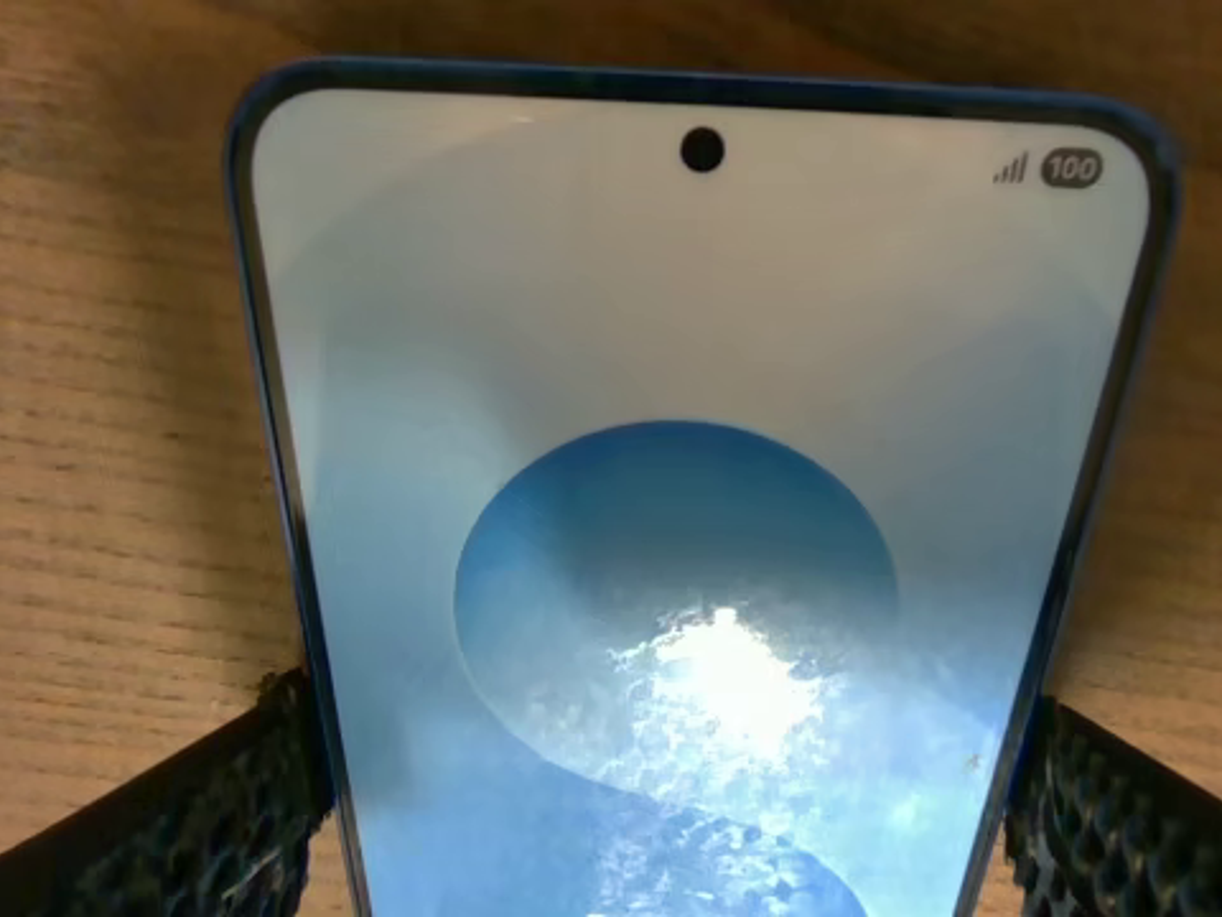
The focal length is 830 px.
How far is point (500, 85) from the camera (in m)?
0.063
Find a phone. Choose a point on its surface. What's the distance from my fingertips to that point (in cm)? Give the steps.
Where the fingertips would meet: pixel (665, 752), depth ≈ 9.5 cm
Phone: pixel (698, 327), depth ≈ 6.9 cm
Forward = object depth − fingertip depth = 6.9 − 9.5 = -2.6 cm
Right of the fingertips ≈ 0.3 cm
Down from the fingertips ≈ -4.5 cm
Total distance = √(forward² + right² + down²) = √((-2.6)² + 0.3² + (-4.5)²) = 5.2 cm
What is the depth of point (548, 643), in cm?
8.1
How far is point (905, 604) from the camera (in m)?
0.079
